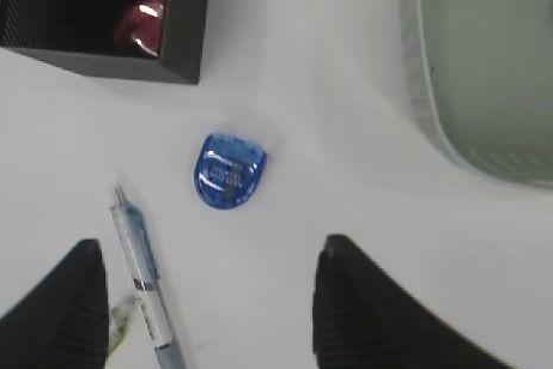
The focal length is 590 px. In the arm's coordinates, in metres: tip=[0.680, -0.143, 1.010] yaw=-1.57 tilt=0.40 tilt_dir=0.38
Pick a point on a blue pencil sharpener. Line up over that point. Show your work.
Blue pencil sharpener: pixel (229, 173)
Going straight down, the gripper lands at: (256, 156)
Gap right in the image ≈ -0.015 m
Gap up in the image ≈ -0.009 m
Image right, in the arm's axes = (cos(yaw), sin(yaw)) = (cos(-1.57), sin(-1.57)) = (0.001, -1.000)
Image up, in the arm's axes = (-sin(yaw), cos(yaw)) = (1.000, 0.001)
Move = gap right × image right + gap up × image up = -0.015 × (0.001, -1.000) + (-0.009) × (1.000, 0.001) = (-0.009, 0.015) m
Target = tip + move = (0.680, -0.143) + (-0.009, 0.015) = (0.671, -0.128) m
Distance to move = √((-0.009)² + 0.015²) = 0.017 m
Already lined up (within 0.02 m)? 0.017 < 0.02, so yes
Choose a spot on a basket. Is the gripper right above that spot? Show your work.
Basket: pixel (415, 46)
Going straight down, the gripper lands at: (256, 156)
Gap right in the image ≈ 0.071 m
Gap up in the image ≈ 0.054 m
Image right, in the arm's axes = (cos(yaw), sin(yaw)) = (cos(-1.57), sin(-1.57)) = (0.001, -1.000)
Image up, in the arm's axes = (-sin(yaw), cos(yaw)) = (1.000, 0.001)
Move = gap right × image right + gap up × image up = 0.071 × (0.001, -1.000) + 0.054 × (1.000, 0.001) = (0.054, -0.071) m
Target = tip + move = (0.680, -0.143) + (0.054, -0.071) = (0.734, -0.214) m
Distance to move = √(0.054² + (-0.071)²) = 0.089 m
Lined up (within 0.02 m)? 0.089 ≥ 0.02, so no
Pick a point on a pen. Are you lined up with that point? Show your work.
Pen: pixel (149, 308)
Going straight down, the gripper lands at: (256, 156)
Gap right in the image ≈ -0.061 m
Gap up in the image ≈ -0.086 m
Image right, in the arm's axes = (cos(yaw), sin(yaw)) = (cos(-1.57), sin(-1.57)) = (0.001, -1.000)
Image up, in the arm's axes = (-sin(yaw), cos(yaw)) = (1.000, 0.001)
Move = gap right × image right + gap up × image up = -0.061 × (0.001, -1.000) + (-0.086) × (1.000, 0.001) = (-0.086, 0.061) m
Target = tip + move = (0.680, -0.143) + (-0.086, 0.061) = (0.594, -0.082) m
Distance to move = √((-0.086)² + 0.061²) = 0.105 m
Lined up (within 0.02 m)? 0.105 ≥ 0.02, so no
